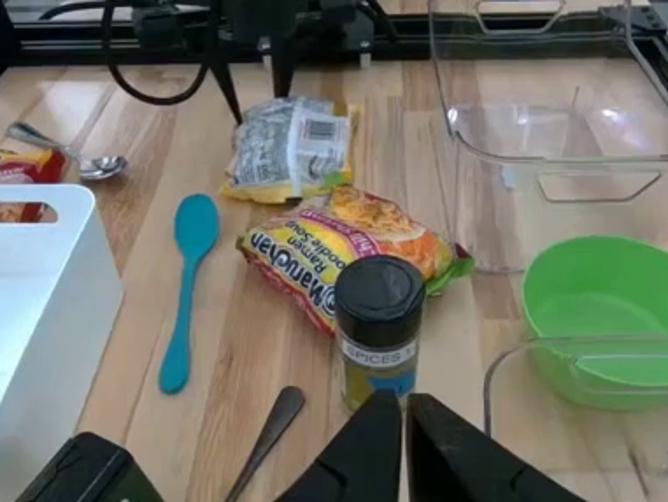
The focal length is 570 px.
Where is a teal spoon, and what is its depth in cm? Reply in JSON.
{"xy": [197, 213], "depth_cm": 45.6}
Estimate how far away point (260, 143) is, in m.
0.487
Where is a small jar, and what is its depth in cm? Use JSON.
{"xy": [379, 286], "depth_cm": 27.4}
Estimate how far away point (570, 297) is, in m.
0.394
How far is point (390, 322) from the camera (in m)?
0.264
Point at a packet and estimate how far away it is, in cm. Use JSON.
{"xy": [344, 227], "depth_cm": 39.7}
